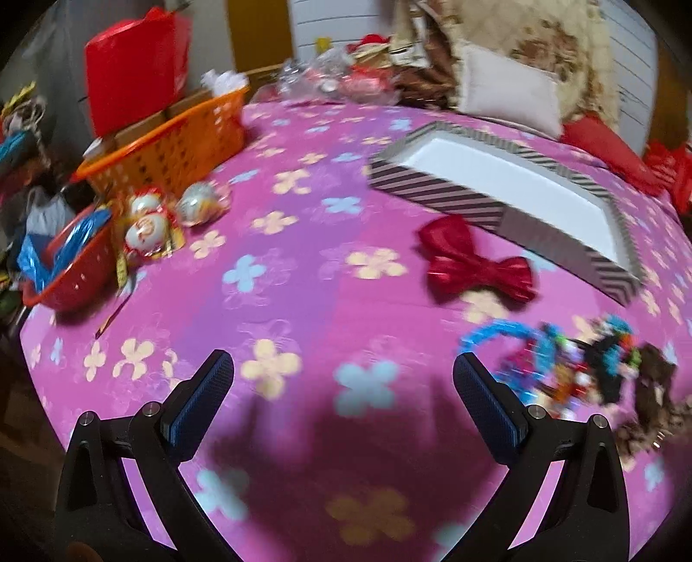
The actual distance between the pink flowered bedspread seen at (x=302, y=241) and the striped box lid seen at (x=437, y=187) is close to 14 centimeters.
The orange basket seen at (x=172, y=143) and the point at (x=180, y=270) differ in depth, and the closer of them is the point at (x=180, y=270).
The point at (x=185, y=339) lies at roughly 17 centimeters from the camera.
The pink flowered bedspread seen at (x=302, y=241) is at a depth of 24 centimeters.
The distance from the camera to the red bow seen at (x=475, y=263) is 18 centimeters.
